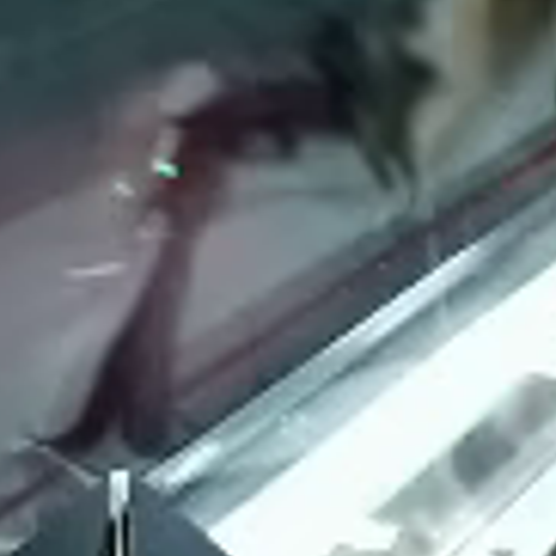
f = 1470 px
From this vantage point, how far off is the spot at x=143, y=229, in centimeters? 50.6 cm
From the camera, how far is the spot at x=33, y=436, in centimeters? 47.5 cm
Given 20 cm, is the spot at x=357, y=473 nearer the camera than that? no
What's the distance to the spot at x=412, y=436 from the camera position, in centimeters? 62.7 cm
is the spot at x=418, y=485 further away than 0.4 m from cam yes
